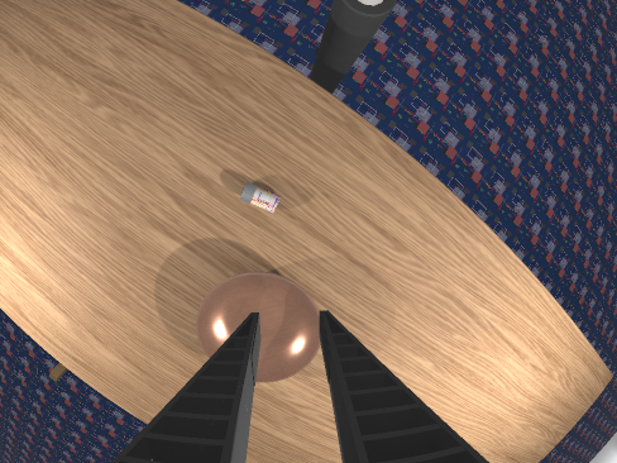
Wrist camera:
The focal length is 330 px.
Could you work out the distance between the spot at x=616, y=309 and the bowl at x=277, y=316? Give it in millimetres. 2742 mm
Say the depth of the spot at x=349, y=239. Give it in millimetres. 486 mm
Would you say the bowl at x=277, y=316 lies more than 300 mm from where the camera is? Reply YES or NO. YES
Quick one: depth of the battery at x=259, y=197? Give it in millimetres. 439 mm
